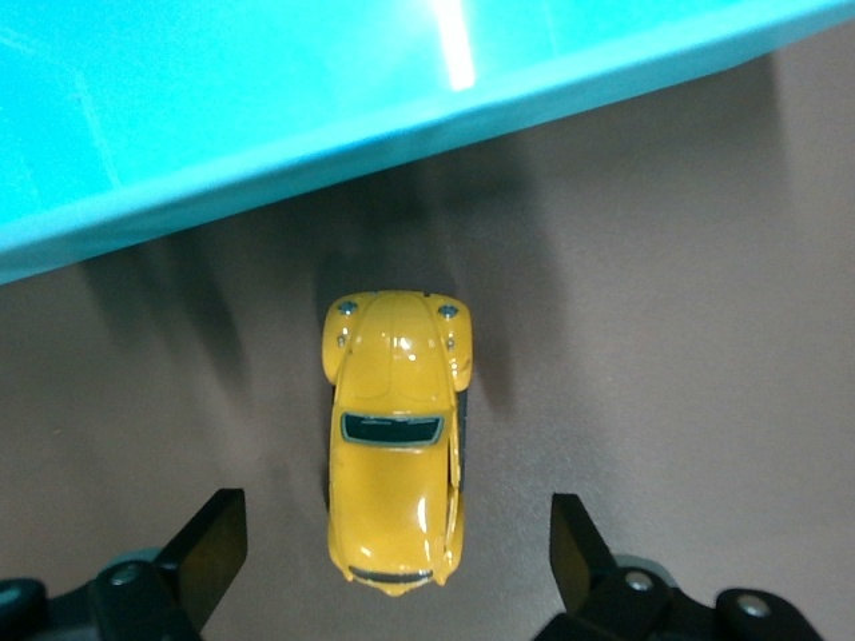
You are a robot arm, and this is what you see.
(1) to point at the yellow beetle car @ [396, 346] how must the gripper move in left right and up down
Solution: 0.0 cm to the left and 5.7 cm up to line up with the yellow beetle car @ [396, 346].
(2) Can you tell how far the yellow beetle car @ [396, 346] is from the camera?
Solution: Looks like 15.7 cm.
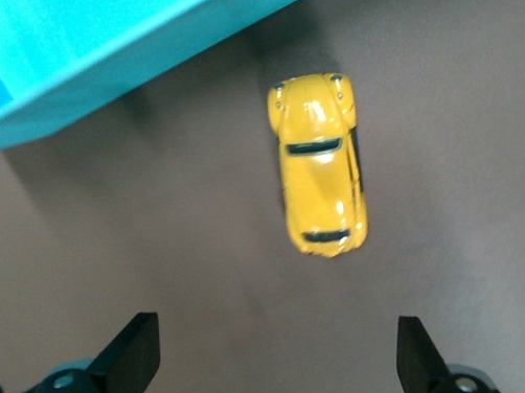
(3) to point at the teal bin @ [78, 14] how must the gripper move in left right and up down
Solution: 12.3 cm to the left and 15.7 cm up to line up with the teal bin @ [78, 14].
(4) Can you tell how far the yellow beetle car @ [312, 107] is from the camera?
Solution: Looks like 21.6 cm.
